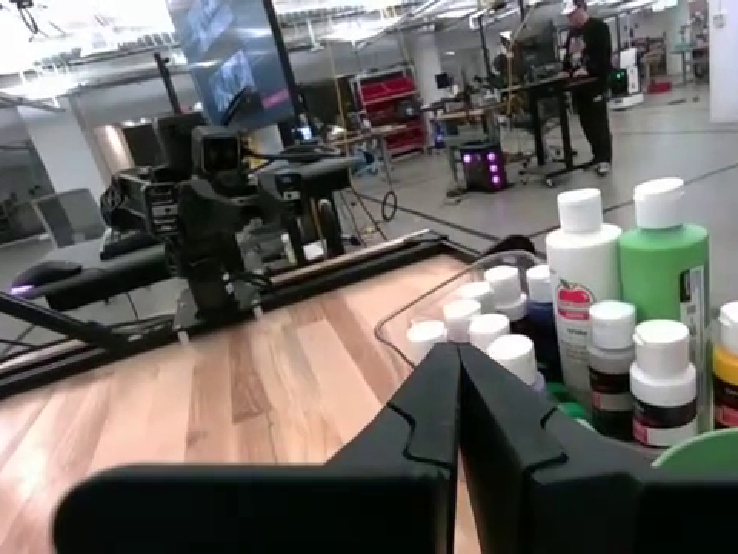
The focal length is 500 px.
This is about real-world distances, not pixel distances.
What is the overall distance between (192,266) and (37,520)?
367mm

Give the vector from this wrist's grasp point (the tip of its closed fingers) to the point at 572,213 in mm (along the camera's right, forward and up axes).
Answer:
(114, 212, 61)

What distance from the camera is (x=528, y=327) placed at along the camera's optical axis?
1.314 ft

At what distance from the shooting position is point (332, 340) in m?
0.620

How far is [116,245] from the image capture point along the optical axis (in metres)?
1.216

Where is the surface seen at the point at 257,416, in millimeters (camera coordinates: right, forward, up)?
(-106, 493, -134)

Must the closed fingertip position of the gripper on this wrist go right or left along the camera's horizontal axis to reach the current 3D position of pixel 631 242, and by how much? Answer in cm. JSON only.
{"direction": "right", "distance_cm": 13.7}

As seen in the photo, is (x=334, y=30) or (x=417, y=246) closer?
(x=417, y=246)

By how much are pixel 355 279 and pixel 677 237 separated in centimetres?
57.0

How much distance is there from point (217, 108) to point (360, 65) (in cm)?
426.8

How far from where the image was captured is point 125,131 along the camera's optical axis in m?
5.036

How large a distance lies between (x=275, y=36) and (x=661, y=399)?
0.961 m

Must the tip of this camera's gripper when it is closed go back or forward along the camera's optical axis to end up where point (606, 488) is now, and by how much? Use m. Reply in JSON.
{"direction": "back", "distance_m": 0.068}

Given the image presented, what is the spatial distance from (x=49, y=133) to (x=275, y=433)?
5472 millimetres

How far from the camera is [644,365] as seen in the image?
269 millimetres

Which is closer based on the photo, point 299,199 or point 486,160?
point 299,199

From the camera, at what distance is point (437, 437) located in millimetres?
65

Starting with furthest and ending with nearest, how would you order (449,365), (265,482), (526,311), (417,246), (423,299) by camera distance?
(417,246) > (423,299) > (526,311) > (449,365) > (265,482)

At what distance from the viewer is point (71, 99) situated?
16.094 ft

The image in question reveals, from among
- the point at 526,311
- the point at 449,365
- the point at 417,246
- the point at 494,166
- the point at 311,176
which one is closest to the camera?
the point at 449,365

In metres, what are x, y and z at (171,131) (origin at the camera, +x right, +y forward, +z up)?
(-0.233, 0.616, 0.172)

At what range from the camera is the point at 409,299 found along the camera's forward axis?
68.7cm

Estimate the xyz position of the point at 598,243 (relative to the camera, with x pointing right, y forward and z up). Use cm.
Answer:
(14.8, 31.2, 2.1)

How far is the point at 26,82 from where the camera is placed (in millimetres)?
4771

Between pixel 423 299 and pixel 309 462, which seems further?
pixel 423 299

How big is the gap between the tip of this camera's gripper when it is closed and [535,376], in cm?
20.6

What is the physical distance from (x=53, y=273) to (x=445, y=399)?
119.1cm
